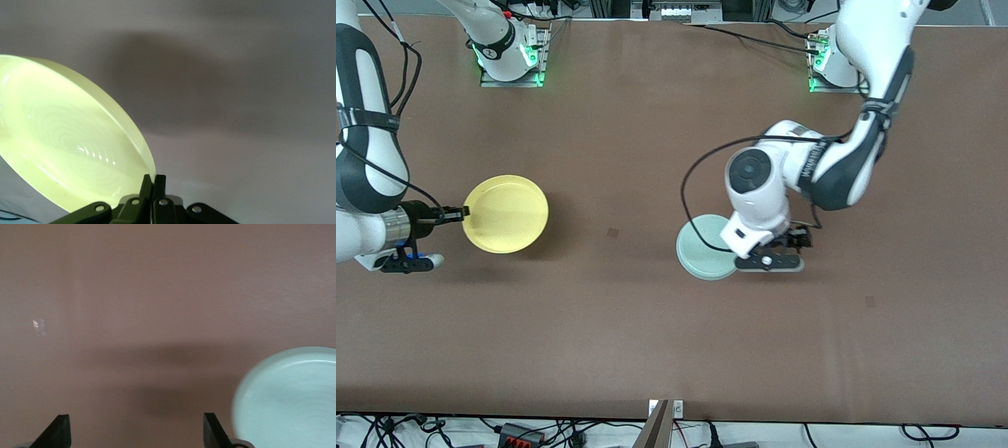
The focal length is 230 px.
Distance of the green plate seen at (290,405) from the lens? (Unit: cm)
About 26.7 cm

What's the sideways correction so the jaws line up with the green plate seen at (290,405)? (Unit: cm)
Right by 17.6 cm

